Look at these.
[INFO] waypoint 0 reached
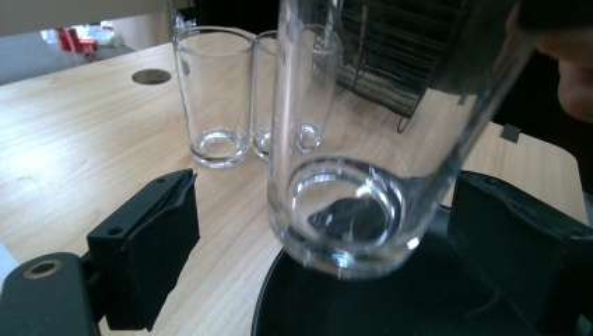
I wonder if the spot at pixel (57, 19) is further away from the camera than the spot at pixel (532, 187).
yes

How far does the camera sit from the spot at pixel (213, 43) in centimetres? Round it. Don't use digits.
twenty-six centimetres

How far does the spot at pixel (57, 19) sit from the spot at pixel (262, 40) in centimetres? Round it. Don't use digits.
one hundred fifty-four centimetres

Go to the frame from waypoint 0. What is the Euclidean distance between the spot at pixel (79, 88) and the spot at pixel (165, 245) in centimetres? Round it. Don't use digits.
thirty-eight centimetres

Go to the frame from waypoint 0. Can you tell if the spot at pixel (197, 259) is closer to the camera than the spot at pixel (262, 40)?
yes

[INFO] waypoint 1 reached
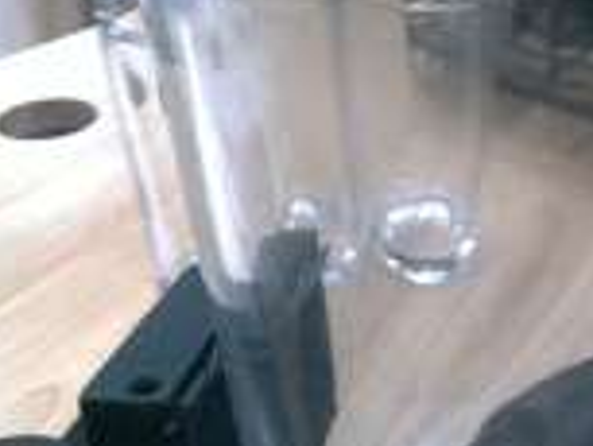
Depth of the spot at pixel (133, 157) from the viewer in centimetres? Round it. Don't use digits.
twenty-nine centimetres

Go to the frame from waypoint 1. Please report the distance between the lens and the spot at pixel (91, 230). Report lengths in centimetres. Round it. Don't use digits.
thirty-seven centimetres

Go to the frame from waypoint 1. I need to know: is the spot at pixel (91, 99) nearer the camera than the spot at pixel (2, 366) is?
no

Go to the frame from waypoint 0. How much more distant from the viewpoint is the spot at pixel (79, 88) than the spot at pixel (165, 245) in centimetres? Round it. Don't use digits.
twenty-nine centimetres

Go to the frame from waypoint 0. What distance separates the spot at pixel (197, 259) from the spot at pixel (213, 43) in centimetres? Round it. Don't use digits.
eighteen centimetres

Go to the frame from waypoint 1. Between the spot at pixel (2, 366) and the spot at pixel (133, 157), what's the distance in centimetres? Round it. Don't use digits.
nine centimetres

